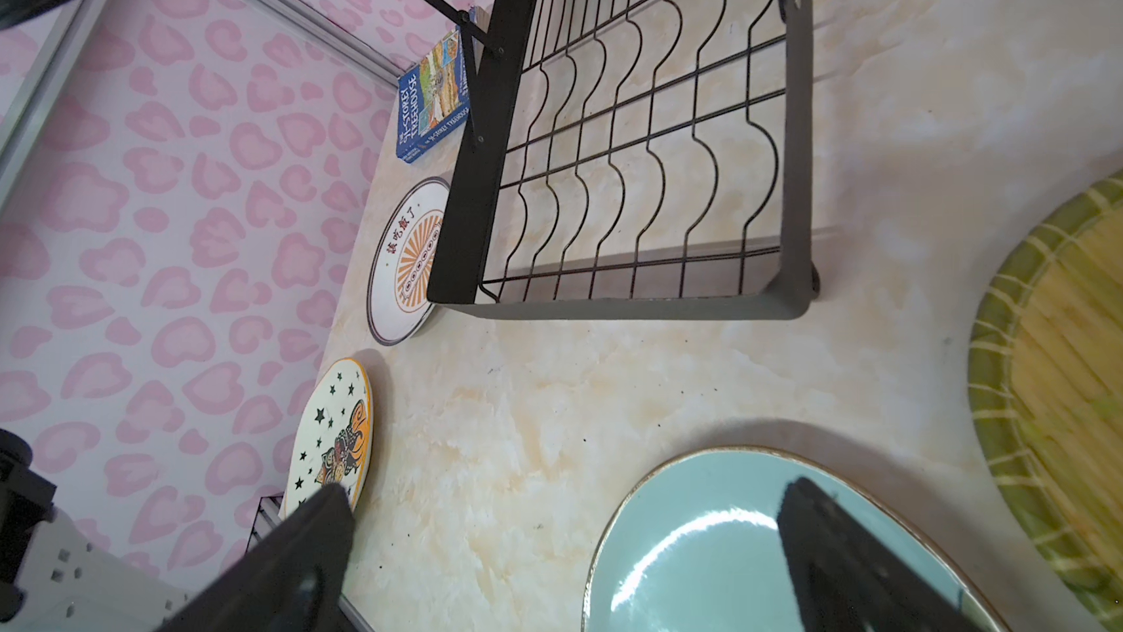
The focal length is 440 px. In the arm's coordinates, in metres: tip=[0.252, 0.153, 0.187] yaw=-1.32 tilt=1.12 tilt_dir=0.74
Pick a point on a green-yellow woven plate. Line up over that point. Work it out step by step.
Green-yellow woven plate: pixel (1082, 334)
Spot straight below the gripper: (816, 492)
Error right in the image ≈ 0.106 m
Error up in the image ≈ 0.049 m
Image right, in the arm's axes = (cos(yaw), sin(yaw)) = (cos(-1.32), sin(-1.32)) = (0.248, -0.969)
Image up, in the arm's axes = (-sin(yaw), cos(yaw)) = (0.969, 0.248)
Move = error right × image right + error up × image up = 0.106 × (0.248, -0.969) + 0.049 × (0.969, 0.248) = (0.074, -0.091) m
Goal = tip + move = (0.252, 0.153) + (0.074, -0.091) = (0.326, 0.062) m
Length of the move = √(0.074² + (-0.091)²) = 0.117 m
Lined up already (within 0.02 m)? 0.117 ≥ 0.02, so no
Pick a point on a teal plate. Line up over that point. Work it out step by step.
Teal plate: pixel (689, 579)
Spot straight below the gripper: (816, 492)
Error right in the image ≈ -0.068 m
Error up in the image ≈ -0.038 m
Image right, in the arm's axes = (cos(yaw), sin(yaw)) = (cos(-1.32), sin(-1.32)) = (0.248, -0.969)
Image up, in the arm's axes = (-sin(yaw), cos(yaw)) = (0.969, 0.248)
Move = error right × image right + error up × image up = -0.068 × (0.248, -0.969) + (-0.038) × (0.969, 0.248) = (-0.054, 0.056) m
Goal = tip + move = (0.252, 0.153) + (-0.054, 0.056) = (0.198, 0.209) m
Length of the move = √((-0.054)² + 0.056²) = 0.078 m
Lined up already (within 0.02 m)? 0.078 ≥ 0.02, so no
